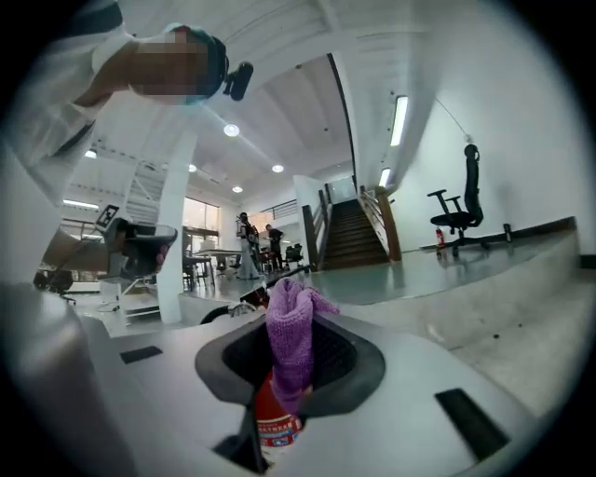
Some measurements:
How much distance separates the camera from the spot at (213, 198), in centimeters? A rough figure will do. Somewhere near 747 centimeters.
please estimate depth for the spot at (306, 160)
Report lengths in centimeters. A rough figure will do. Approximately 664 centimeters.
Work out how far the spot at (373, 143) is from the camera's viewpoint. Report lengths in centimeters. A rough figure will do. 242 centimeters from the camera.
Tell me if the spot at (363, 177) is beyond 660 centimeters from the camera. No.
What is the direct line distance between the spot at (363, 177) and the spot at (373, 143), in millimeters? Best guess: 1255 millimeters.
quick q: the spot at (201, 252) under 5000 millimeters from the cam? Yes.
